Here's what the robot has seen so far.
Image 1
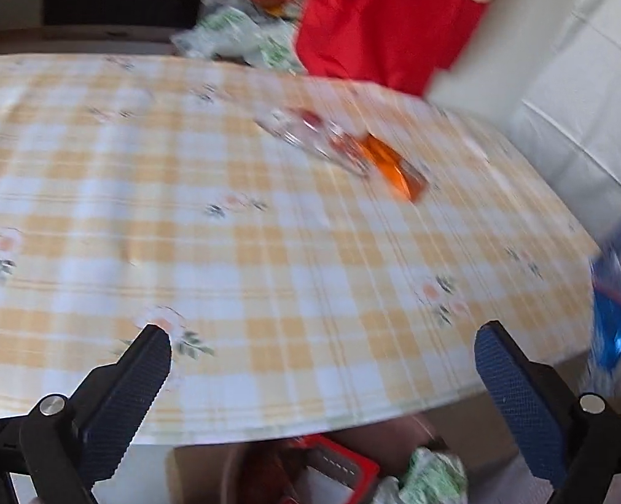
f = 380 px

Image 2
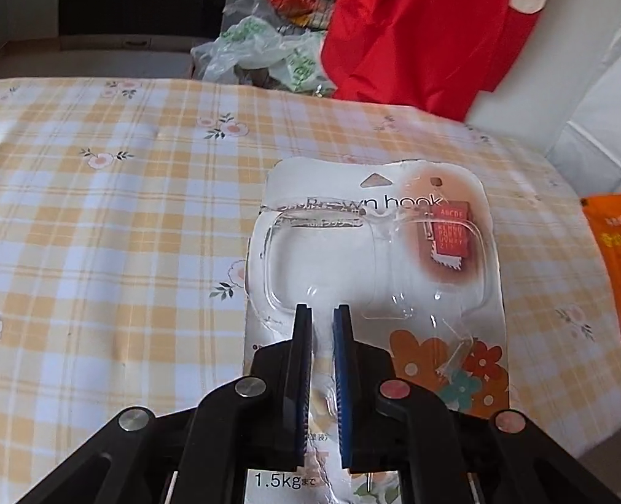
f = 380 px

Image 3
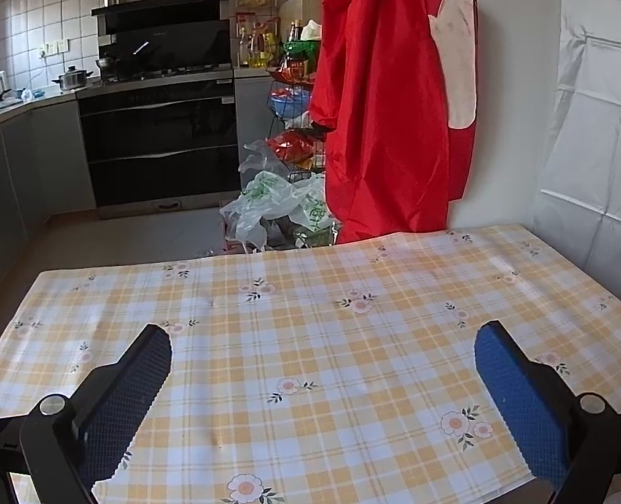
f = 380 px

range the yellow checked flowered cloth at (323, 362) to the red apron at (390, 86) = 52 cm
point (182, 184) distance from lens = 210 cm
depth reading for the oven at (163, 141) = 194 cm
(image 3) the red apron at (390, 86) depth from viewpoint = 67 cm
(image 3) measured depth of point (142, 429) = 42 cm
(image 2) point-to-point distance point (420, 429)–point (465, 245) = 10 cm
